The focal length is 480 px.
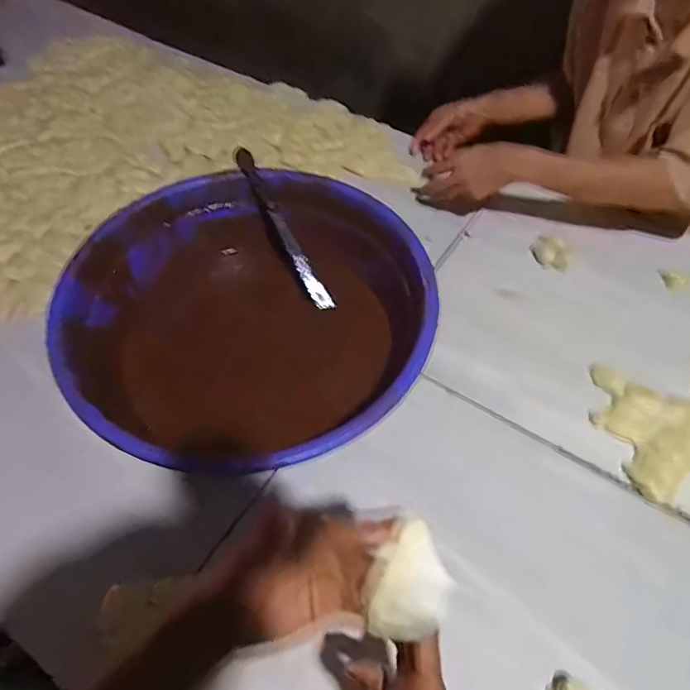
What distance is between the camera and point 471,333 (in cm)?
67.9

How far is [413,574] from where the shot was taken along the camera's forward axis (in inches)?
11.99

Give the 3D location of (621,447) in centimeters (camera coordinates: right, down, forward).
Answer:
(34.4, 12.7, 59.8)

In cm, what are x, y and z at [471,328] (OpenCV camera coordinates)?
(18.0, -2.4, 68.6)

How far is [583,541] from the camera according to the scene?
0.559 meters

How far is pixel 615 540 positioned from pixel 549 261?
41.7 cm

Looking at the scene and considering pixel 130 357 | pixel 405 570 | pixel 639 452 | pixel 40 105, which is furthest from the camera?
pixel 40 105

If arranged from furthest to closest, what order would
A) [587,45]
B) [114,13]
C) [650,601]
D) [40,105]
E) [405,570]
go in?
[114,13], [40,105], [587,45], [650,601], [405,570]

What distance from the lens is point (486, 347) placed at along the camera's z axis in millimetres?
669

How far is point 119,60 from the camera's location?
106.7 cm

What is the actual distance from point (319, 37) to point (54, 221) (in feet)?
3.037

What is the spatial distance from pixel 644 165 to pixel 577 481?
0.456m

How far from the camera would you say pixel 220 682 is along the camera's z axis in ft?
1.473

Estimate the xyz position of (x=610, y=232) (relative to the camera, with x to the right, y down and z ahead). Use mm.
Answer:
(463, -196, 840)

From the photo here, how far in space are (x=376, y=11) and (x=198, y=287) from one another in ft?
3.343

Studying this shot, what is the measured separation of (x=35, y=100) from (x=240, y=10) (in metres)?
0.581

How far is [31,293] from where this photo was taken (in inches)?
28.73

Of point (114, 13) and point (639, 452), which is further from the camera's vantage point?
point (114, 13)

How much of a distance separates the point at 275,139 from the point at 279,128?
0.032m

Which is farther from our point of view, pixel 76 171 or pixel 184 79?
pixel 184 79

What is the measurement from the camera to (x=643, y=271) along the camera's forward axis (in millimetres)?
804

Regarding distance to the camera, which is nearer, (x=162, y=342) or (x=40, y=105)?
(x=162, y=342)

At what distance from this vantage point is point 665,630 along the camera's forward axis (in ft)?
1.653
